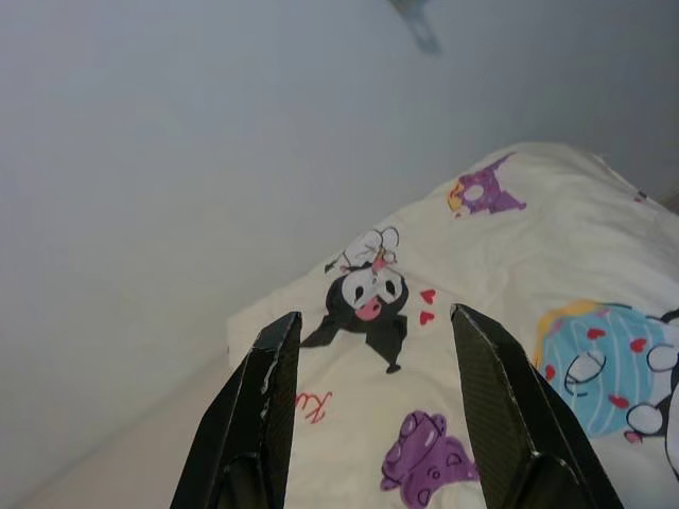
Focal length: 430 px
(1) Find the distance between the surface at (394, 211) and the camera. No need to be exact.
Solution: about 79 centimetres
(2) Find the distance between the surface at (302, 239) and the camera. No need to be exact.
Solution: about 77 centimetres
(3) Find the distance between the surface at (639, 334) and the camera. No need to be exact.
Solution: about 35 centimetres
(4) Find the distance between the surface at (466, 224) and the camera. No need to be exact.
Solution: about 61 centimetres
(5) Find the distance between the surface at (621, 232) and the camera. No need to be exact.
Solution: about 43 centimetres
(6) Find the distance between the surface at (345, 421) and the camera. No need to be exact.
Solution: about 50 centimetres
